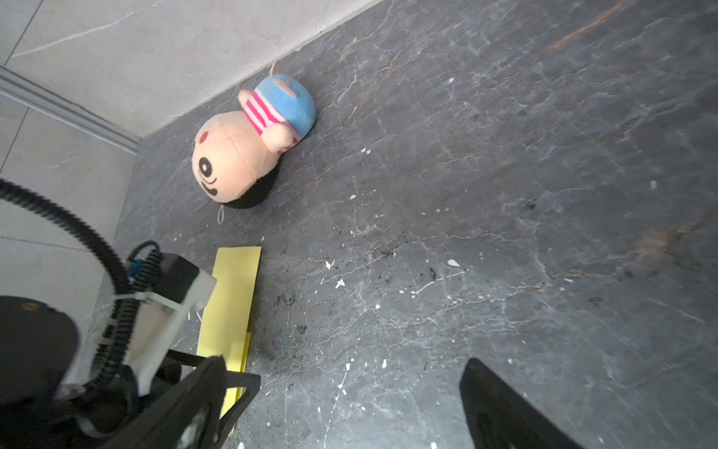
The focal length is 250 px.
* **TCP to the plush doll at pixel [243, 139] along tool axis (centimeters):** 24
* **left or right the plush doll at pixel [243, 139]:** left
